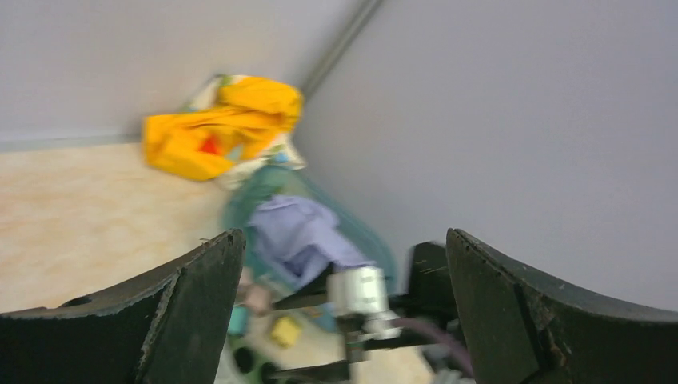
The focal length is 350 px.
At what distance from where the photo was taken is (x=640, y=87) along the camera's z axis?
528 mm

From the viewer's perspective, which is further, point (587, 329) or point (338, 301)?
point (338, 301)

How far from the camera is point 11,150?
1.645ft

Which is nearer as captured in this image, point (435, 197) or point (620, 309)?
point (620, 309)

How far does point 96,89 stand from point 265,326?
46.8cm

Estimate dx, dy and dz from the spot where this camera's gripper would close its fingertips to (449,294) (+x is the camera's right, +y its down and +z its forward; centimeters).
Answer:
(10.8, 8.7, 20.6)

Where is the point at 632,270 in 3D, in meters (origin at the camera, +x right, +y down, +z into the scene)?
(0.495, 0.135, 0.586)

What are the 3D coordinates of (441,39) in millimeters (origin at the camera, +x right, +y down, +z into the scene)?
(193, -302, 682)

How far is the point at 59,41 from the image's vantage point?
0.446 meters

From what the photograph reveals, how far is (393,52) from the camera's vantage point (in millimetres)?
743

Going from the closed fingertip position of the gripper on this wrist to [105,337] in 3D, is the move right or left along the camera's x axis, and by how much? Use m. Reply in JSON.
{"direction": "left", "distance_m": 0.044}

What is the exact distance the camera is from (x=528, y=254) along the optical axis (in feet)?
2.212

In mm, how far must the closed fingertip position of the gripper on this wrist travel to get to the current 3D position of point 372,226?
726

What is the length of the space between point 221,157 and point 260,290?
0.872 feet

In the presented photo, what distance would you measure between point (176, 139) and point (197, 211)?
13.5 cm

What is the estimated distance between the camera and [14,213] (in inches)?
18.02

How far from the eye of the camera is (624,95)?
541mm

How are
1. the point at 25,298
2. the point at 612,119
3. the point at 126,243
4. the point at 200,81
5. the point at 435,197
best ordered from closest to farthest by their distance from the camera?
the point at 25,298 < the point at 126,243 < the point at 612,119 < the point at 200,81 < the point at 435,197

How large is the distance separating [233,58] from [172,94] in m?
0.133

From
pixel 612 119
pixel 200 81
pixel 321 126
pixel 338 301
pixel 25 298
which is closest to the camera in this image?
pixel 338 301

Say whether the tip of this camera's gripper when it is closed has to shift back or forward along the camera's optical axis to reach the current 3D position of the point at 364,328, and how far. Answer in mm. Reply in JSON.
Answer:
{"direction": "forward", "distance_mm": 182}

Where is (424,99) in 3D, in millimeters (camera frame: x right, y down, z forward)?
(168, -195, 727)

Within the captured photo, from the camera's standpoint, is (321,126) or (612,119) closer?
(612,119)

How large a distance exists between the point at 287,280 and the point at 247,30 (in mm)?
451

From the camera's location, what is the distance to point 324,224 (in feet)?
2.212

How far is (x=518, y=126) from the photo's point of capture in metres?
0.637

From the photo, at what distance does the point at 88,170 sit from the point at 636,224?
0.904 metres
